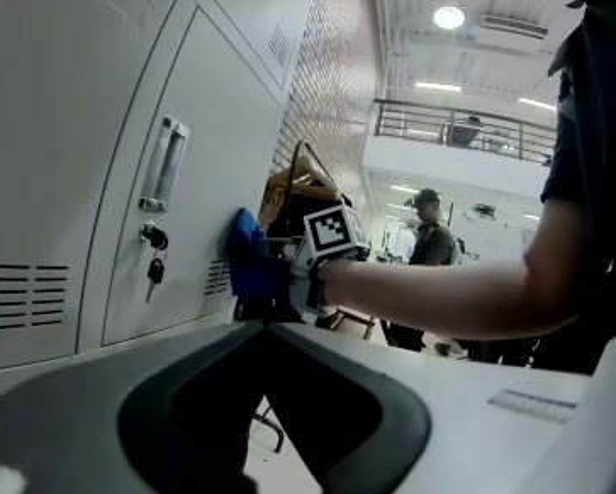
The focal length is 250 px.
Out of the cloth near (253, 260) and the spot at pixel (72, 274), closest to the camera is the spot at pixel (72, 274).
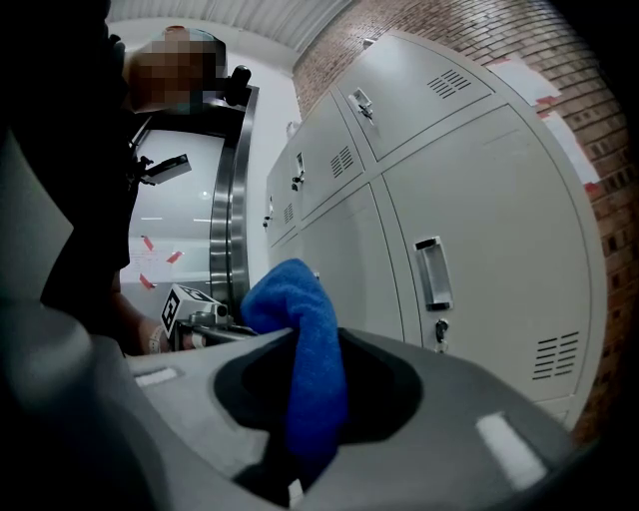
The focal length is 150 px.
Out of the spot at pixel (351, 319) and the cloth near (306, 349), closest to the camera is the cloth near (306, 349).
